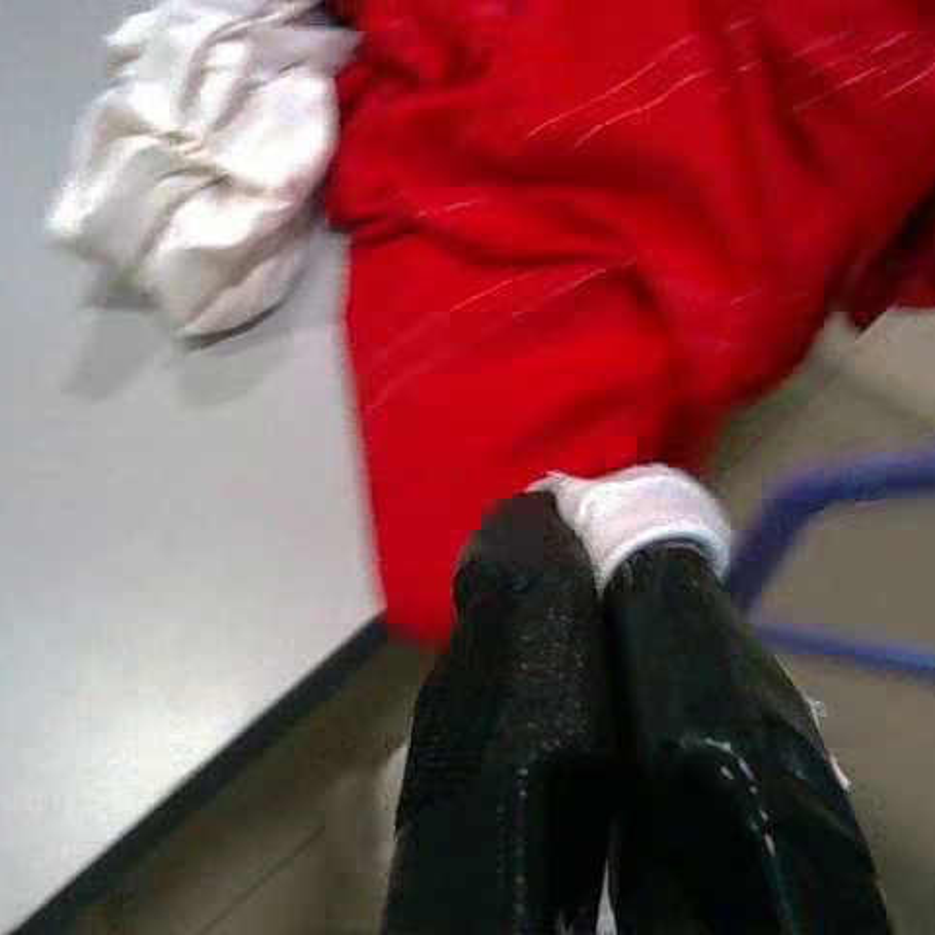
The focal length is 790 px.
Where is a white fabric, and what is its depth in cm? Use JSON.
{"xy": [203, 150], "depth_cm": 30.2}
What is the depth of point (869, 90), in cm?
26.1
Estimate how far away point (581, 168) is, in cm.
26.7
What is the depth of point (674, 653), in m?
0.06
